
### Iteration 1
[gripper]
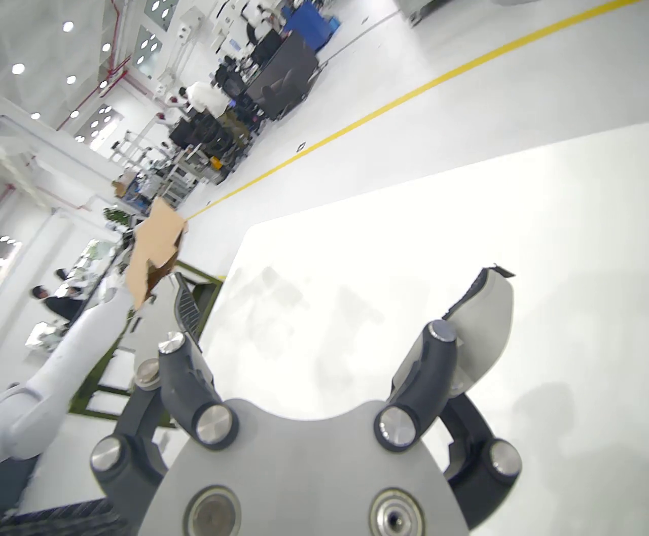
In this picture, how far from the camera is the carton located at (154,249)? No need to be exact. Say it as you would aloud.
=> Forty centimetres.

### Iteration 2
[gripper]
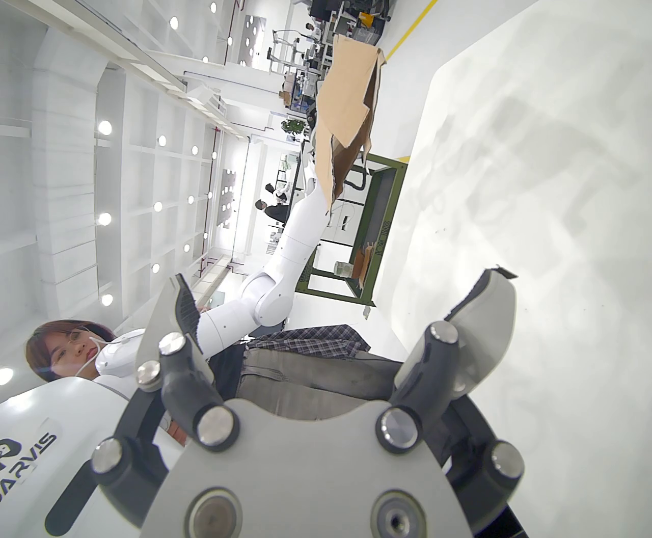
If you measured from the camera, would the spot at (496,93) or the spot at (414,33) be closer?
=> The spot at (496,93).
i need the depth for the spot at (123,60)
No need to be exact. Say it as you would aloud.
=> Three hundred sixty-one centimetres.

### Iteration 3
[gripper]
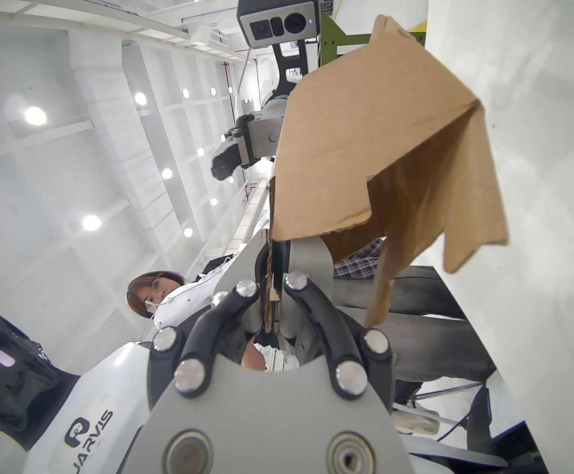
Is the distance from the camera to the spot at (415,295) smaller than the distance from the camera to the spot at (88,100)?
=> Yes.
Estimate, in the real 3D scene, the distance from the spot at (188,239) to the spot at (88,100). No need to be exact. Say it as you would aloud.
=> Three hundred nineteen centimetres.
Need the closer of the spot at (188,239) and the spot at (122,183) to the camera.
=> The spot at (122,183).
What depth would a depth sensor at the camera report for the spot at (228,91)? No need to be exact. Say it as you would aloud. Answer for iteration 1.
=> Two hundred ninety-two centimetres.
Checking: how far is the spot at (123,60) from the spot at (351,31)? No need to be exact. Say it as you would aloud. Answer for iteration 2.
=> Three hundred sixty-four centimetres.
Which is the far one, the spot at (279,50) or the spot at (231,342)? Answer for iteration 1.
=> The spot at (279,50).
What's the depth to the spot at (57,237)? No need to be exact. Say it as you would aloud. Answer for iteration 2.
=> Three hundred twenty-four centimetres.
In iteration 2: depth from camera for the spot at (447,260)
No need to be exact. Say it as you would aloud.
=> Forty-two centimetres.
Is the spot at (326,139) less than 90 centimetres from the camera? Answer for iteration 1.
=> No.
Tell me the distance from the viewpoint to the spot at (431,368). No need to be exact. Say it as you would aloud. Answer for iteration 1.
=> Seven centimetres.
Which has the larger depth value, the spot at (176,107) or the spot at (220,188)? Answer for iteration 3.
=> The spot at (220,188).
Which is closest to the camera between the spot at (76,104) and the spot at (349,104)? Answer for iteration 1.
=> The spot at (349,104).
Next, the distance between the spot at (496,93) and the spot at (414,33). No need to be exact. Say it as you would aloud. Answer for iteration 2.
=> Two hundred forty-one centimetres.
